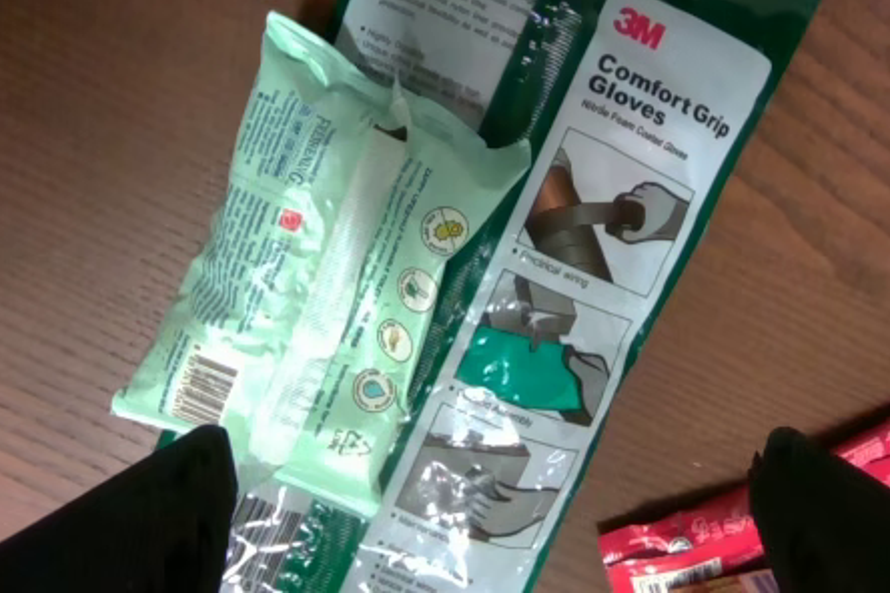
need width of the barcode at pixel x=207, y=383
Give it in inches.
0.6 inches
